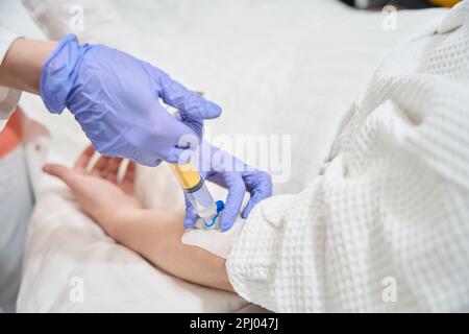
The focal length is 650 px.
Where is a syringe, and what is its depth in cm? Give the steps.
Location: (196, 190)
Endpoints: (179, 165), (212, 217)
Size in pixels = sqrt((212 - 179)^2 + (217 - 165)^2) = 62 px
True size ≈ 6.7 cm
Depth = focal length * true size / size in pixels = 650 * 6.7 / 62 = 70.2 cm
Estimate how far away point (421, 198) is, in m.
0.565
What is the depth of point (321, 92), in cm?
83.5
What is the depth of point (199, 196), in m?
0.713
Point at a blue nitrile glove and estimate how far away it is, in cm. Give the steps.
Location: (122, 101)
Endpoints: (43, 66), (199, 137)
Size in pixels = sqrt((199 - 43)^2 + (137 - 66)^2) = 171 px
True size ≈ 18.4 cm
Depth = focal length * true size / size in pixels = 650 * 18.4 / 171 = 69.9 cm
